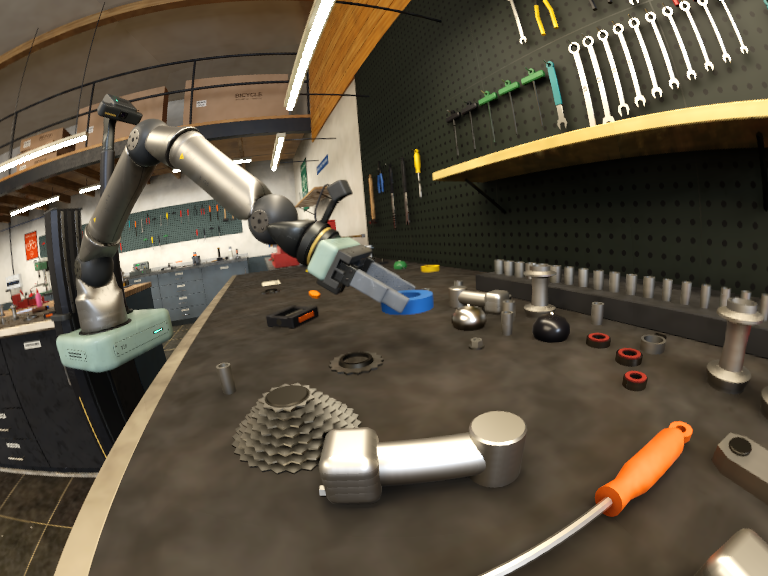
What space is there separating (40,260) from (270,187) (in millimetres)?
4642

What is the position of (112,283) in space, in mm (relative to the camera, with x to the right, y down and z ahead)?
(-709, -12, 615)

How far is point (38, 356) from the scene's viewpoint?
823 mm

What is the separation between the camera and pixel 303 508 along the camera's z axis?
165mm

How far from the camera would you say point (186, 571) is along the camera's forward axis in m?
0.101

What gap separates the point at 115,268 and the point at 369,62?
70.90 inches

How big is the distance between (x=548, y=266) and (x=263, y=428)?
484mm

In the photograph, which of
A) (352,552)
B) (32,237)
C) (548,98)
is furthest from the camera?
(32,237)

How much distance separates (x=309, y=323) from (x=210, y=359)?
0.218 meters

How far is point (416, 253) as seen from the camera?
59.88 inches

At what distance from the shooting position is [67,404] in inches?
35.47

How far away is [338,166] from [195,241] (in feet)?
11.828

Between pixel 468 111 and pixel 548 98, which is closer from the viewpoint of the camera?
pixel 548 98

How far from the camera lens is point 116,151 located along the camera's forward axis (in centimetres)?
253.9

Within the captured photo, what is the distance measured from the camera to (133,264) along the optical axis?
406.1 centimetres

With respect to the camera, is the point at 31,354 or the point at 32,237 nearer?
the point at 31,354

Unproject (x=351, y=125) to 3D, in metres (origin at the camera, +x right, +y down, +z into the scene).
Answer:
(-0.244, -1.222, 2.165)

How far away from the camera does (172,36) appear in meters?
2.483

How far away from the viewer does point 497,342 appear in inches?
16.70

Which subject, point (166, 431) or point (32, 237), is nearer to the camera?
point (166, 431)

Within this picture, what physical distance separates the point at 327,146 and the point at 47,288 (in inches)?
224.32

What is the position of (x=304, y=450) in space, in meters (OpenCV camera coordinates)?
(-0.060, 0.122, 0.212)

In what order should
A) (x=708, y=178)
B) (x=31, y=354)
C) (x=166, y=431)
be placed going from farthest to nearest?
1. (x=31, y=354)
2. (x=708, y=178)
3. (x=166, y=431)
